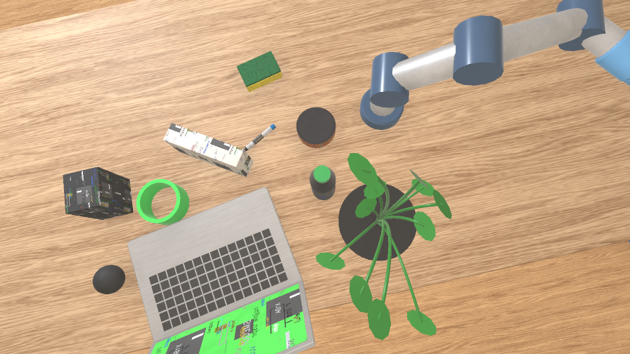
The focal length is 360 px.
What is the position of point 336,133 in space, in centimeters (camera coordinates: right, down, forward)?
(4.8, -9.6, 79.2)

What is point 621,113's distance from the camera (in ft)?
2.54

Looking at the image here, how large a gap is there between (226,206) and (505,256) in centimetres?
58.1

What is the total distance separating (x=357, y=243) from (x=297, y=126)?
11.44 inches

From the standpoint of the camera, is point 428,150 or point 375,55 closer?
point 428,150

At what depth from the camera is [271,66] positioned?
0.80 meters

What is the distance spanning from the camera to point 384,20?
0.85 metres

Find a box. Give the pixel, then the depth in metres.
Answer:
[97, 194], 0.668 metres

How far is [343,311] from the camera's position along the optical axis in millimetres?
1490

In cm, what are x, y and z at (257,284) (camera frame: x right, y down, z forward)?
(-11.5, 21.6, 71.4)

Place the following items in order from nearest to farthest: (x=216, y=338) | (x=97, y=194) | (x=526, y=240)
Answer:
(x=216, y=338) → (x=97, y=194) → (x=526, y=240)

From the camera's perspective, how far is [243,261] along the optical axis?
0.73 meters

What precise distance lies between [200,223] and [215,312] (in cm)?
18.2

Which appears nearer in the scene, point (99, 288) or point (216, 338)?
point (216, 338)

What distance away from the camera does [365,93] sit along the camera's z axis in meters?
0.78

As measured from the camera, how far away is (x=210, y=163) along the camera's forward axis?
2.560 ft

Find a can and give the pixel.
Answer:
(316, 127)

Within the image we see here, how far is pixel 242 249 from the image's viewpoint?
2.399 feet

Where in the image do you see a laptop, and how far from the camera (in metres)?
(223,282), 0.718 metres

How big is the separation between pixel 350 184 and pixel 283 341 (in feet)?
1.13
